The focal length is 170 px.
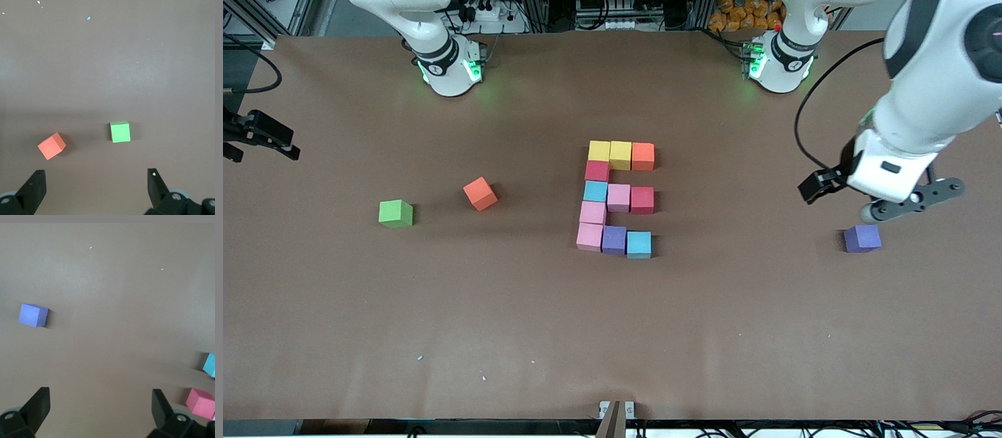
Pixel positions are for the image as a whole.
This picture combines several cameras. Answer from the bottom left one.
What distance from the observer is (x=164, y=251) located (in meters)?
0.512

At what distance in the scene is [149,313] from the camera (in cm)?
54.3

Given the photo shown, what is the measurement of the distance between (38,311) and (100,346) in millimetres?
221

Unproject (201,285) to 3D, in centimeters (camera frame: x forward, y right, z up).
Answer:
(51.3, 28.4, 13.4)

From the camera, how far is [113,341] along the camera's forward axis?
569 millimetres

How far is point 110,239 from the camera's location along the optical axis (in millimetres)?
526

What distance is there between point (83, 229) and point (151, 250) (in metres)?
0.215

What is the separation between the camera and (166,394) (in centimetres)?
57.5

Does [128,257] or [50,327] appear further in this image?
[50,327]

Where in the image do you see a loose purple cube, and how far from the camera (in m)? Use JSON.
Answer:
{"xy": [33, 315], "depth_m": 0.530}

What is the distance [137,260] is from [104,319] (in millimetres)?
206

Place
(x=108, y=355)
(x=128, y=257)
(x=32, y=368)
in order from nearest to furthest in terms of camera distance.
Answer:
(x=128, y=257) < (x=108, y=355) < (x=32, y=368)

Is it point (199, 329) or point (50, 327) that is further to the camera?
point (50, 327)

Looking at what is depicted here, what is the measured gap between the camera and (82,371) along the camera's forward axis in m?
0.597

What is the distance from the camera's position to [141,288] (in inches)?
21.07

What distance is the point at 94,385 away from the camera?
1.968 ft

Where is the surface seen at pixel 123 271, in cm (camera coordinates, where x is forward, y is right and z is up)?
(53.5, 4.9, 18.3)

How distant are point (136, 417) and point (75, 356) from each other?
0.300m
